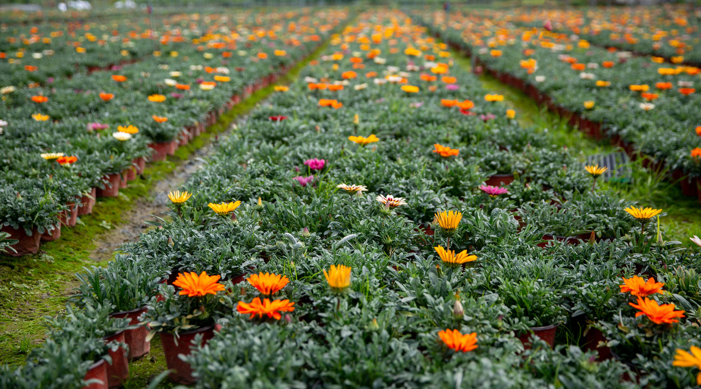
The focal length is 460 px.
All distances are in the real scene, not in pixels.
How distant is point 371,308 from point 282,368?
1.55 feet

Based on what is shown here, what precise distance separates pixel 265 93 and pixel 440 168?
5.04 meters

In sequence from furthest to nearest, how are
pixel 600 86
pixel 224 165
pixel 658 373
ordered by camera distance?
pixel 600 86 > pixel 224 165 > pixel 658 373

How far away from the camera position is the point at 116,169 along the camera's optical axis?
3.63 metres

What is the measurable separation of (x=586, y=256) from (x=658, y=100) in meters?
4.35

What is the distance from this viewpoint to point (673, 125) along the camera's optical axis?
448 cm

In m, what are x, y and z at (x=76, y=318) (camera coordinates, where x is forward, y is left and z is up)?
(1.80, 1.07, -0.48)

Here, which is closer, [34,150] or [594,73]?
[34,150]

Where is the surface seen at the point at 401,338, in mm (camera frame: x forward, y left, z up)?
(1785, -197, -554)

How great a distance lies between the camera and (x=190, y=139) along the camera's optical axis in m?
5.07

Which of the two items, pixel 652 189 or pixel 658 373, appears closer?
pixel 658 373

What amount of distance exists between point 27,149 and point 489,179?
3.68 metres

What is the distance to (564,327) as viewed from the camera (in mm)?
2100

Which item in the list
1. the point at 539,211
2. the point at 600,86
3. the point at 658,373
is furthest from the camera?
the point at 600,86

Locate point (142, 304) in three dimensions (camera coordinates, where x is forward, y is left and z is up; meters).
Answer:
(1.99, 0.89, -0.47)

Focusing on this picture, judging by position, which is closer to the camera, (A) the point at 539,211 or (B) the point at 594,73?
(A) the point at 539,211

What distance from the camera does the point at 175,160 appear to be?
4.65 meters

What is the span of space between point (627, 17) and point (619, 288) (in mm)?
18435

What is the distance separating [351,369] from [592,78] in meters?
6.44

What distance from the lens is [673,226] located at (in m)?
3.27

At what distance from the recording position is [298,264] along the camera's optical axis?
216 centimetres

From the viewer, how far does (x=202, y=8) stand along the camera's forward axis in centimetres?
1536

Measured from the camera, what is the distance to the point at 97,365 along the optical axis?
64.7 inches
